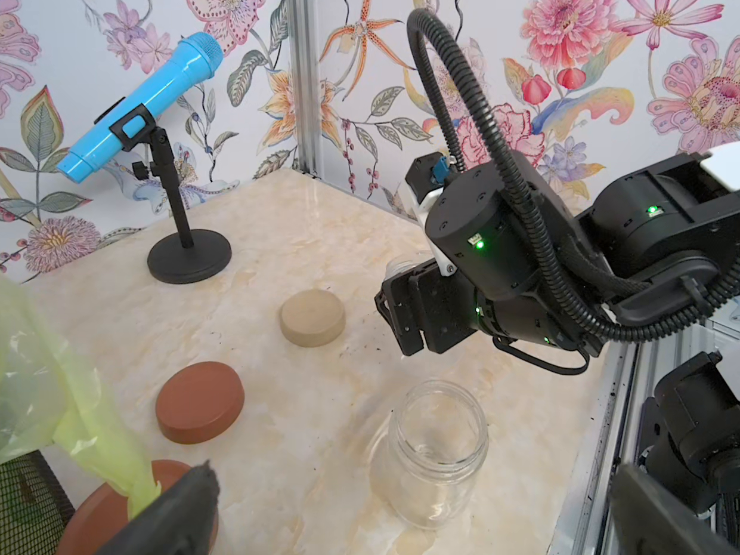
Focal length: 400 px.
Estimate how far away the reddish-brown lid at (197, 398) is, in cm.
43.2
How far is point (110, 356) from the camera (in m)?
0.47
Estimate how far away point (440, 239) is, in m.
0.21
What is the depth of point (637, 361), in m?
0.56
